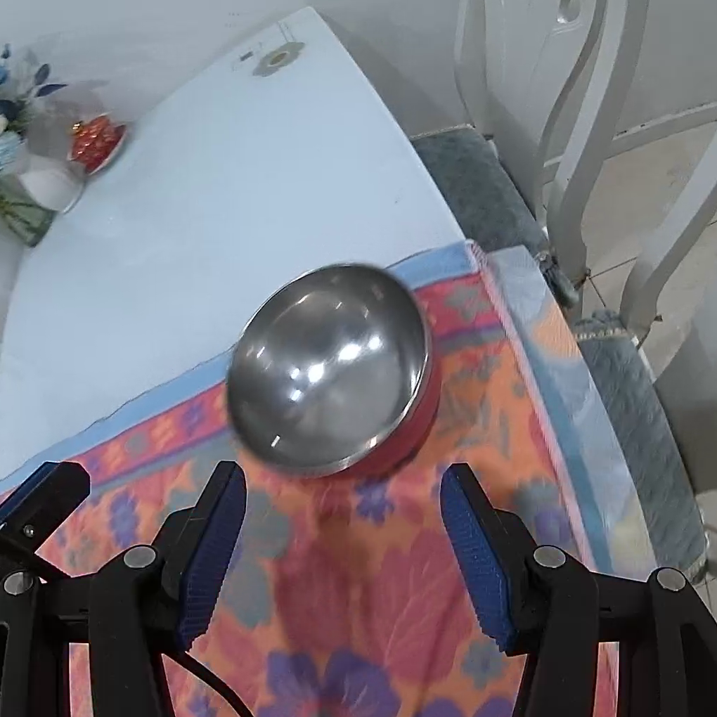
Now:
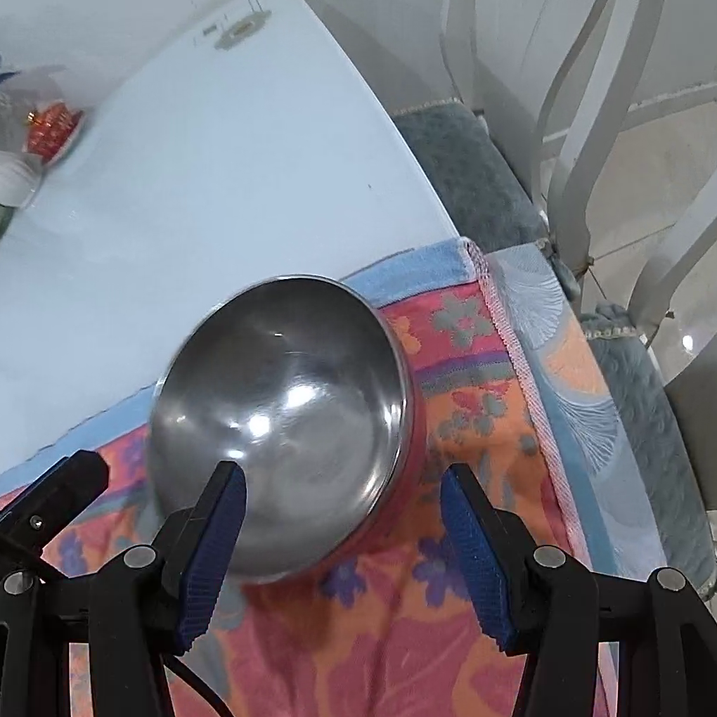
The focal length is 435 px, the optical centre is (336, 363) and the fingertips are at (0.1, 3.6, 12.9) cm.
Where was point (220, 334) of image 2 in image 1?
[282, 308]
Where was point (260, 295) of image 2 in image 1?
[316, 277]
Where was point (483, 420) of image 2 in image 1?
[483, 372]
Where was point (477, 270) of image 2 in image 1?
[478, 265]
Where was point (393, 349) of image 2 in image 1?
[422, 319]
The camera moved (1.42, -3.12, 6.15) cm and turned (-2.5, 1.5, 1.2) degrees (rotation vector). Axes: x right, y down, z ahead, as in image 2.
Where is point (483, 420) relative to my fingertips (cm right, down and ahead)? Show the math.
In image 1: (483, 372)
Lens distortion: small
Corrected for the turn = (483, 372) rotated by (2.5, -1.5, -1.2) degrees = (470, 350)
Shift in y = 350 − 420 = -70 px
Pixels from centre = 350 − 363 = -13 px
Depth = (focal length × move down − pixels from centre × move ahead) / shift = (435 × (-3.12) − (-13) × 6.15) / (-70) = (-1357.2 − (-79.95)) / (-70) = -1277.25 / (-70) = 18.2 cm
Right of the camera ≈ 6.5 cm
Down from the camera ≈ 2.5 cm
Offset = (right, down, depth) − fingertips = (6.5, 2.5, 18.2) − (0.1, 3.6, 12.9) = (6.4, -1.1, 5.3) cm
Would the fingertips close on that exact spot? no
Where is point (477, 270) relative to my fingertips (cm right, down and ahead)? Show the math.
In image 1: (478, 265)
Lens distortion: too large to triangulate
Estimated depth ≈ 19.2 cm
Right of the camera ≈ 6.6 cm
Down from the camera ≈ -4.3 cm
Offset = (right, down, depth) − fingertips = (6.6, -4.3, 19.2) − (0.1, 3.6, 12.9) = (6.5, -7.9, 6.3) cm
Would the fingertips close on that exact spot? no
